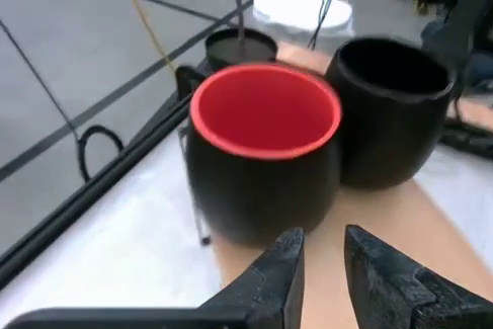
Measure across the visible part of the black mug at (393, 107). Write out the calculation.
Physical span ~ 11.4 cm
Edges: (383, 39), (404, 180)
Apparent span = sqrt((404 - 383)**2 + (180 - 39)**2) = 143 px
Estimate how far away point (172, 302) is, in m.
0.364
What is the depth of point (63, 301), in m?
0.351
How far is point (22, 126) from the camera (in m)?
1.791
